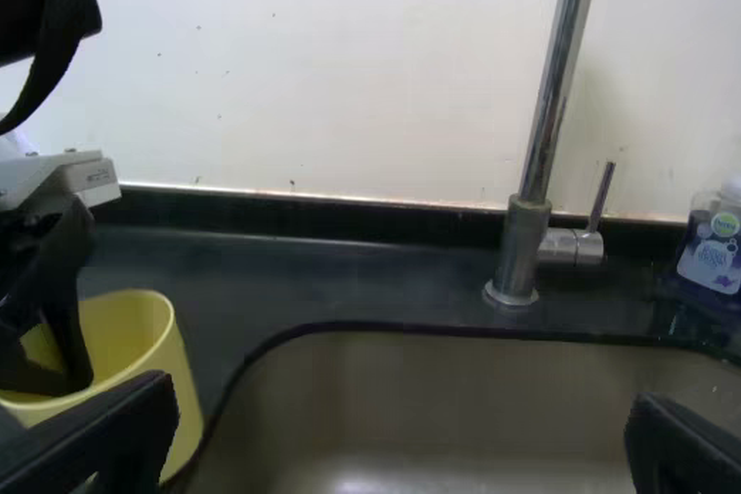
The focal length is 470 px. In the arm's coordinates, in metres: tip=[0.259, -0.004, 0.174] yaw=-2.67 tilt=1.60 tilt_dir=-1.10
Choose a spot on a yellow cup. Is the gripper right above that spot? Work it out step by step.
Yellow cup: pixel (134, 338)
Spot straight below the gripper: below the picture
Gap right in the picture ≈ -0.146 m
Gap up in the picture ≈ 0.126 m
Picture right, in the arm's axes = (cos(yaw), sin(yaw)) = (cos(-2.67), sin(-2.67)) = (-0.891, -0.454)
Picture up, in the arm's axes = (-sin(yaw), cos(yaw)) = (0.454, -0.891)
Move = gap right · picture right + gap up · picture up = -0.146 · (-0.891, -0.454) + 0.126 · (0.454, -0.891) = (0.187, -0.046) m
Goal = tip + move = (0.259, -0.004) + (0.187, -0.046) = (0.446, -0.050) m
Distance to move = √(0.187² + (-0.046)²) = 0.193 m
Lined up (within 0.02 m)? 0.193 ≥ 0.02, so no
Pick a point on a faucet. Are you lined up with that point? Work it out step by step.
Faucet: pixel (534, 244)
Spot straight below the gripper: below the picture
Gap right in the picture ≈ 0.111 m
Gap up in the picture ≈ 0.286 m
Picture right, in the arm's axes = (cos(yaw), sin(yaw)) = (cos(-2.67), sin(-2.67)) = (-0.891, -0.454)
Picture up, in the arm's axes = (-sin(yaw), cos(yaw)) = (0.454, -0.891)
Move = gap right · picture right + gap up · picture up = 0.111 · (-0.891, -0.454) + 0.286 · (0.454, -0.891) = (0.031, -0.305) m
Goal = tip + move = (0.259, -0.004) + (0.031, -0.305) = (0.290, -0.309) m
Distance to move = √(0.031² + (-0.305)²) = 0.307 m
Lined up (within 0.02 m)? 0.307 ≥ 0.02, so no
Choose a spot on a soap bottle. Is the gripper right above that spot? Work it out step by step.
Soap bottle: pixel (738, 226)
Spot straight below the gripper: below the picture
Gap right in the picture ≈ 0.304 m
Gap up in the picture ≈ 0.317 m
Picture right, in the arm's axes = (cos(yaw), sin(yaw)) = (cos(-2.67), sin(-2.67)) = (-0.891, -0.454)
Picture up, in the arm's axes = (-sin(yaw), cos(yaw)) = (0.454, -0.891)
Move = gap right · picture right + gap up · picture up = 0.304 · (-0.891, -0.454) + 0.317 · (0.454, -0.891) = (-0.127, -0.420) m
Goal = tip + move = (0.259, -0.004) + (-0.127, -0.420) = (0.132, -0.424) m
Distance to move = √((-0.127)² + (-0.420)²) = 0.439 m
Lined up (within 0.02 m)? 0.439 ≥ 0.02, so no
